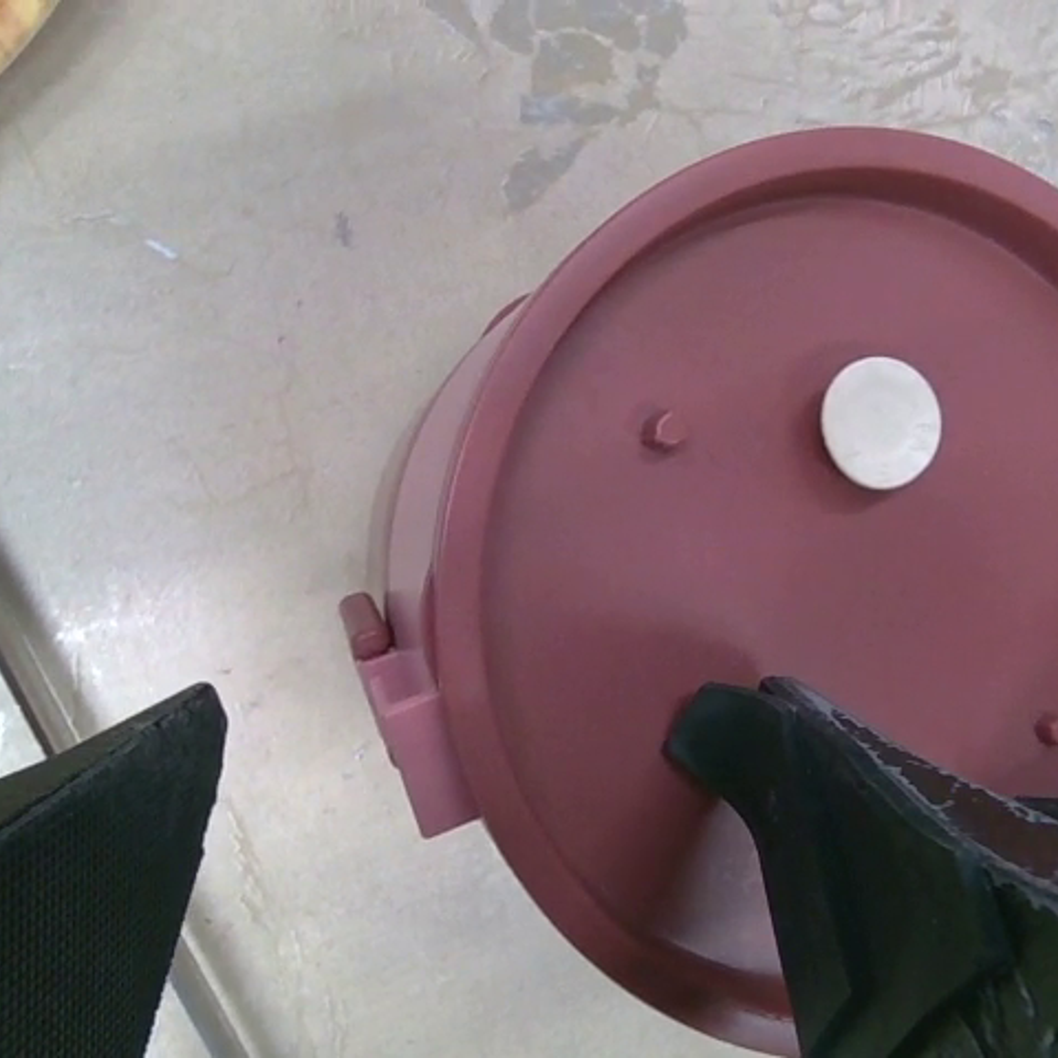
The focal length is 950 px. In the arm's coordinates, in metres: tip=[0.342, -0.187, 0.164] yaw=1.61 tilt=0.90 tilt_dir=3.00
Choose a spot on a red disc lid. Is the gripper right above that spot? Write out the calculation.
Red disc lid: at (1008, 600)
Where the gripper would land: (496, 690)
Error right in the image ≈ 0.089 m
Error up in the image ≈ 0.015 m
Image right, in the arm's axes = (cos(yaw), sin(yaw)) = (cos(1.61), sin(1.61)) = (-0.039, 0.999)
Image up, in the arm's axes = (-sin(yaw), cos(yaw)) = (-0.999, -0.039)
Move = error right × image right + error up × image up = 0.089 × (-0.039, 0.999) + 0.015 × (-0.999, -0.039) = (-0.018, 0.088) m
Target = tip + move = (0.342, -0.187) + (-0.018, 0.088) = (0.324, -0.099) m
Length of the move = √((-0.018)² + 0.088²) = 0.090 m
Lined up (within 0.02 m)? 0.090 ≥ 0.02, so no
